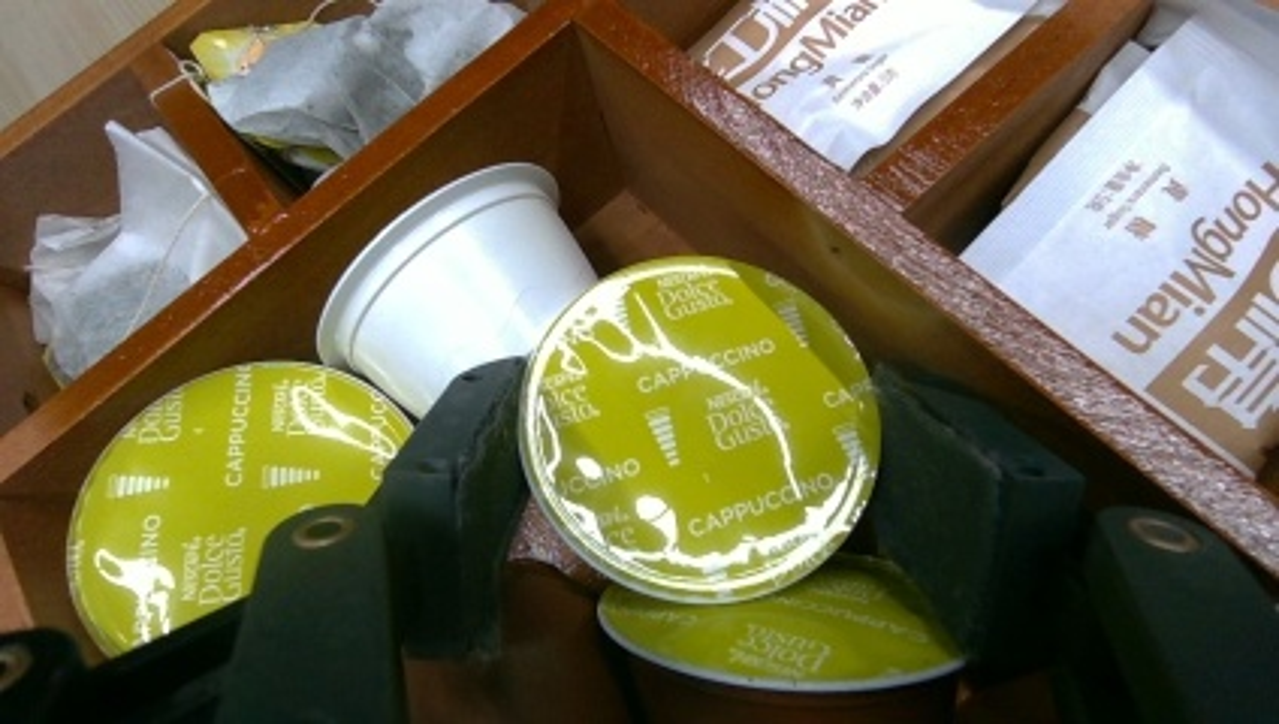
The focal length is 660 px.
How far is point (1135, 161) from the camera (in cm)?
9.4
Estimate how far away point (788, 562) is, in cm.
7.9
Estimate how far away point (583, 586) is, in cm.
9.3
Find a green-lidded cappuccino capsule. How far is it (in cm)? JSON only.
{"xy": [698, 426], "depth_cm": 8.2}
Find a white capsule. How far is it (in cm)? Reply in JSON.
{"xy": [453, 279], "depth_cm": 10.1}
